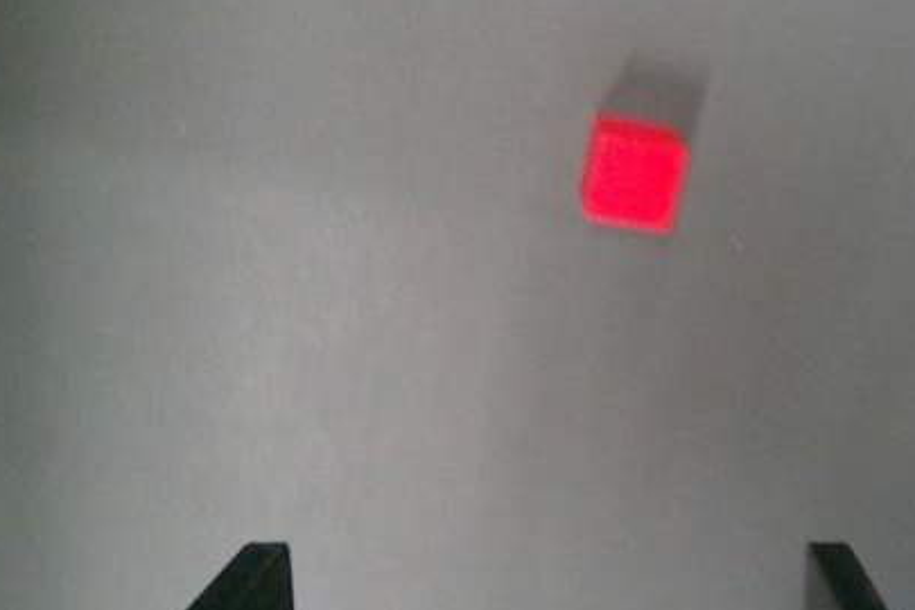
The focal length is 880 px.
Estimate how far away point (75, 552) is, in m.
0.431
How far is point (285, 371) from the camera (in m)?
0.403
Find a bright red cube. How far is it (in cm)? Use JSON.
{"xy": [635, 168], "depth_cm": 34.9}
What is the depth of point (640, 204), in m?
0.354
